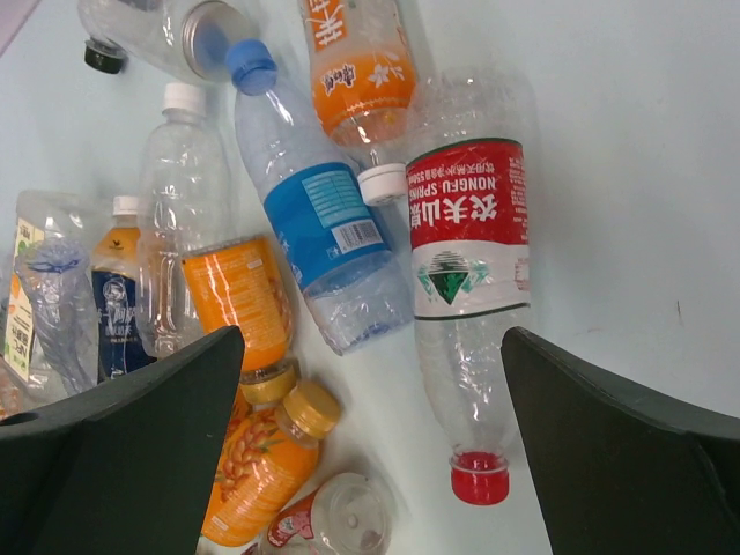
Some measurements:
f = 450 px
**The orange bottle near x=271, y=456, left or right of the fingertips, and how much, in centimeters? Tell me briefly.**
6.7 cm to the left, approximately.

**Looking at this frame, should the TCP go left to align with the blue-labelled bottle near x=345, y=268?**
yes

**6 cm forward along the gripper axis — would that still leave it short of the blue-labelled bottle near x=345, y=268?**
yes

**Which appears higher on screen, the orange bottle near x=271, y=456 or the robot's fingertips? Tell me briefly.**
The robot's fingertips are higher in the 2D image.

